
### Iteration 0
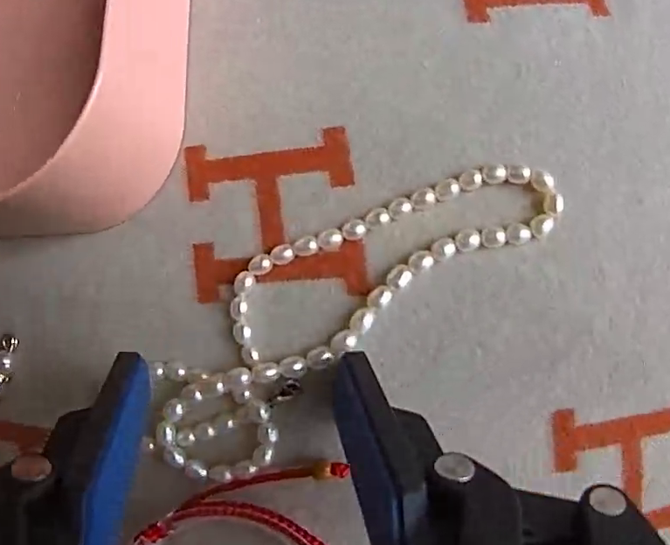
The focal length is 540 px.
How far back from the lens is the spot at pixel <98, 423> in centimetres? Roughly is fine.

approximately 9 cm


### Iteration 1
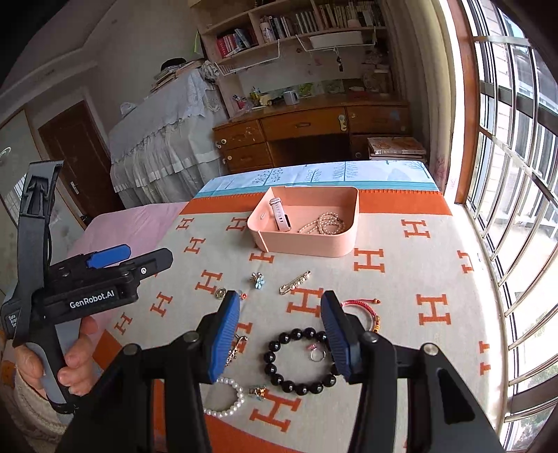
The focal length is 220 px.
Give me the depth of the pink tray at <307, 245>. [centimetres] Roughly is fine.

approximately 32 cm

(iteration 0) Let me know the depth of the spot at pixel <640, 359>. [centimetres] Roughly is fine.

approximately 13 cm


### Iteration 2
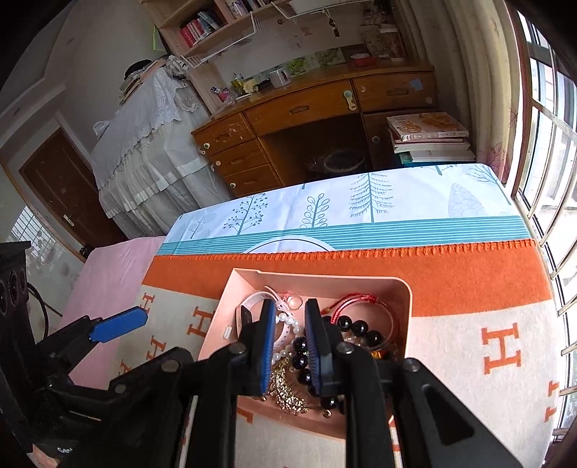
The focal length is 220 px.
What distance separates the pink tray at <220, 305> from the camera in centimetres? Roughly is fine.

approximately 21 cm

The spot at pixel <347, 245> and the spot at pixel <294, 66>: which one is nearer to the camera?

the spot at pixel <347, 245>

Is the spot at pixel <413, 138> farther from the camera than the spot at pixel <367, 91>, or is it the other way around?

the spot at pixel <367, 91>

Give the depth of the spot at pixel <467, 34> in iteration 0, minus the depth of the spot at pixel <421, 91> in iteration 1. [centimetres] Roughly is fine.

-48 cm

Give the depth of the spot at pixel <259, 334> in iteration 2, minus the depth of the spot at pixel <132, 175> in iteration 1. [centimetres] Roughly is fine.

-152 cm

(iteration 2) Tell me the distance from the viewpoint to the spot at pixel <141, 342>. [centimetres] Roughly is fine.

approximately 29 cm

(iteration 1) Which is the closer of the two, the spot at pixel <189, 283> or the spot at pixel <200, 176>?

the spot at pixel <189, 283>

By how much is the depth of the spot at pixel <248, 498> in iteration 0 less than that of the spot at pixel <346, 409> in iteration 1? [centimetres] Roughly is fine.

3 cm

